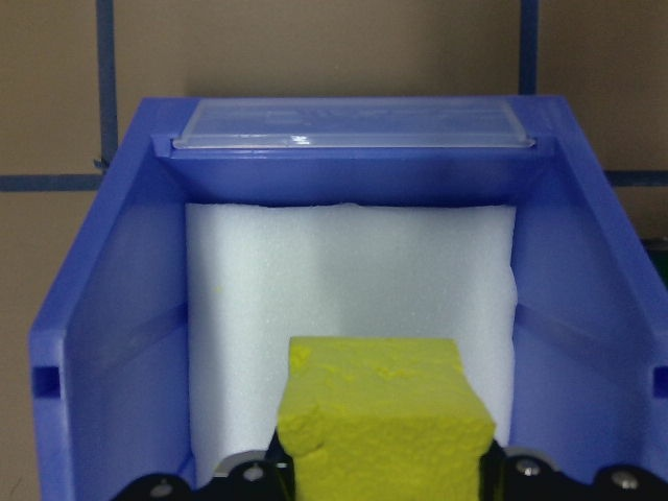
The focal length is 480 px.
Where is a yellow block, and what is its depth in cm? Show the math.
Position in the image: (383, 420)
Edge pixels: (279, 419), (491, 419)
Size in pixels = 491 - 279 = 212 px
Actual size ~ 5.7 cm
Depth = focal length * actual size / size in pixels = 480 * 5.7 / 212 = 12.9 cm
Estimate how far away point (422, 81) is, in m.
0.276
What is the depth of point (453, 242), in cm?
25.4
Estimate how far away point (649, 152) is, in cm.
27.8
